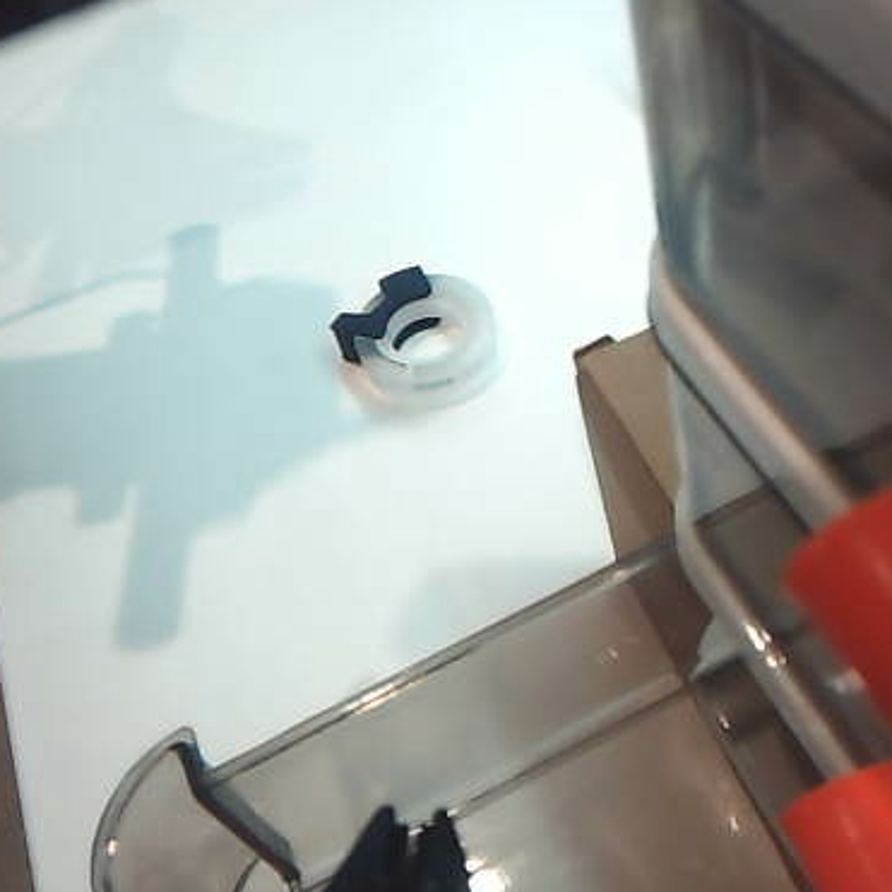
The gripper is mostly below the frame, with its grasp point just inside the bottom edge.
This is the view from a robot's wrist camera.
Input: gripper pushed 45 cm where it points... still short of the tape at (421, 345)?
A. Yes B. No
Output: B
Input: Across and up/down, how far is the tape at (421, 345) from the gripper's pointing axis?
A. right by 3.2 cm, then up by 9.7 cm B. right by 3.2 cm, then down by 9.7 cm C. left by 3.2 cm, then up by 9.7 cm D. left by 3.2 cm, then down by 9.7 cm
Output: D
